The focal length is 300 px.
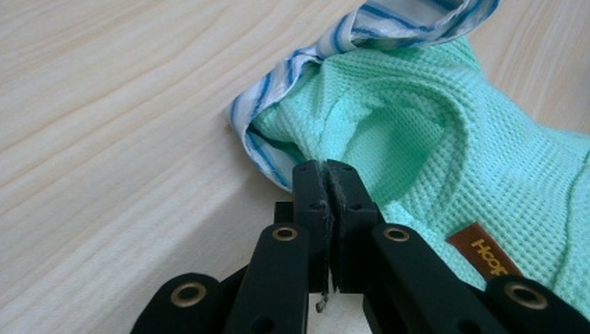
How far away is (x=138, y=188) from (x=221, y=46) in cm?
9.1

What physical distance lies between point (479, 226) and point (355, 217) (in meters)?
0.05

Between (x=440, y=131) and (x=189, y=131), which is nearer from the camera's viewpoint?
(x=440, y=131)

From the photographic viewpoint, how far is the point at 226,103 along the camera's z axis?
15.3 centimetres

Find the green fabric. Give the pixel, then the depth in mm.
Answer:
[432, 125], 112 mm

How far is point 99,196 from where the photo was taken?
0.12 metres

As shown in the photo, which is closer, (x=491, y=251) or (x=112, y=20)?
(x=491, y=251)

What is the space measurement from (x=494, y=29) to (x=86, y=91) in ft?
0.88

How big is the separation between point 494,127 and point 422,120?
1.02 inches

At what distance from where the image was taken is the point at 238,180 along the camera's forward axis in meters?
0.14

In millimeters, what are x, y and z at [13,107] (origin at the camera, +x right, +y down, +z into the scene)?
(-125, -26, 133)

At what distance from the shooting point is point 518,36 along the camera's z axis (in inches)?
8.86

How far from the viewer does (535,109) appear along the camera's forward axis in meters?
0.19

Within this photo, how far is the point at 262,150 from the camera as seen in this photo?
123mm

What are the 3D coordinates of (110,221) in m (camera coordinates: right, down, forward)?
(-0.073, 0.022, 0.119)

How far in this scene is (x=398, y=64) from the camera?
0.12m

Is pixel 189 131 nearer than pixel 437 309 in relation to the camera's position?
No

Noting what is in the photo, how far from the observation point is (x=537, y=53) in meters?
0.22
